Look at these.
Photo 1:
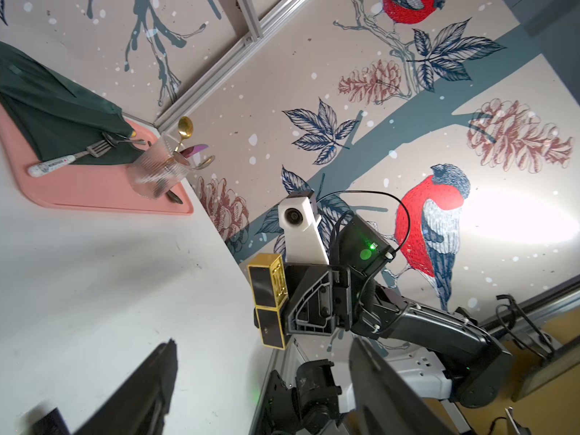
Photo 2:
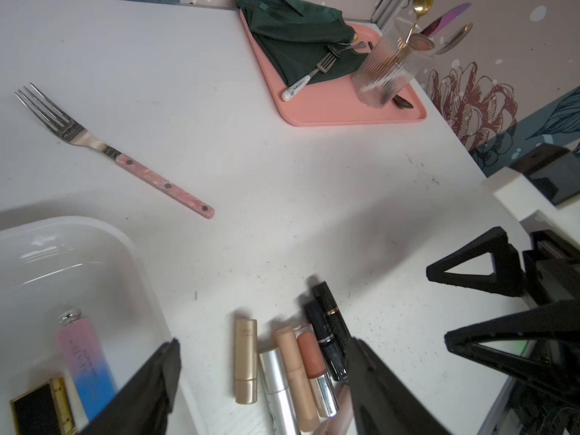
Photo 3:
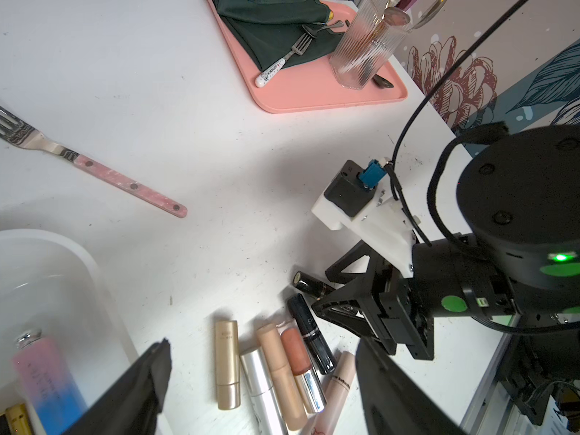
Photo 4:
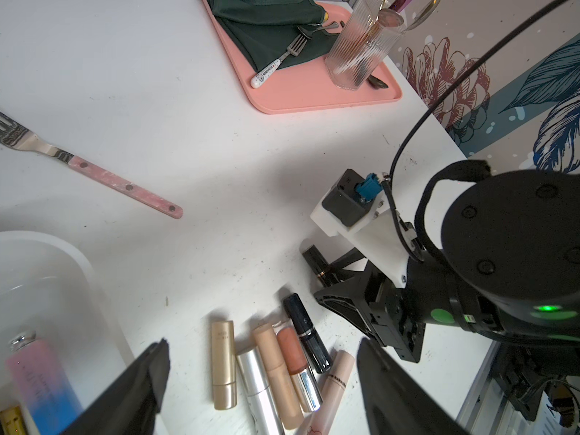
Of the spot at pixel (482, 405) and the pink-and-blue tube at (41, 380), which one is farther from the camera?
the spot at pixel (482, 405)
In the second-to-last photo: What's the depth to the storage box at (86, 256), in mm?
about 151 millimeters
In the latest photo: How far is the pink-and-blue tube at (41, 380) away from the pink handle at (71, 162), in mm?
about 173 millimeters
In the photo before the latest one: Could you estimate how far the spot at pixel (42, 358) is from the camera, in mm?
about 153 millimeters
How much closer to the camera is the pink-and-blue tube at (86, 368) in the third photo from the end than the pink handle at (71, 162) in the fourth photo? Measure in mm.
51 millimeters
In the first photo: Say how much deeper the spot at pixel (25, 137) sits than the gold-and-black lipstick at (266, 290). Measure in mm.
about 115 millimeters
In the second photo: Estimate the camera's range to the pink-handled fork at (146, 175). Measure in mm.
about 248 millimeters
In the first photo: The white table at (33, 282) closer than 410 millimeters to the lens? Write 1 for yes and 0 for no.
1
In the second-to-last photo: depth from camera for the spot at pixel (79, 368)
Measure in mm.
about 174 millimeters
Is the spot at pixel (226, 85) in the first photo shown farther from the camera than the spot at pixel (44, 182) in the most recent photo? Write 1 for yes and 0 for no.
1
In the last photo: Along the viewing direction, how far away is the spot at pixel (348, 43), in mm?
about 444 millimeters
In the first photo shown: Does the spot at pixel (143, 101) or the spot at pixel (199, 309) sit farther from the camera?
the spot at pixel (143, 101)
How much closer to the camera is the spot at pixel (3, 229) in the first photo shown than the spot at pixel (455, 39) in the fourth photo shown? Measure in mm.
352 millimeters
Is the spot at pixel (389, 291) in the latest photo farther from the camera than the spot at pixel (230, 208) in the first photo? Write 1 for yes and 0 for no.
0
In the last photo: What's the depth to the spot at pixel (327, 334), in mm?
about 286 millimeters
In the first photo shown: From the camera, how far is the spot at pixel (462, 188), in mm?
about 715 millimeters
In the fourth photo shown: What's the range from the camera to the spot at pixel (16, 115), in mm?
about 214 millimeters
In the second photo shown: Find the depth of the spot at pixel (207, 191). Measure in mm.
about 283 millimeters
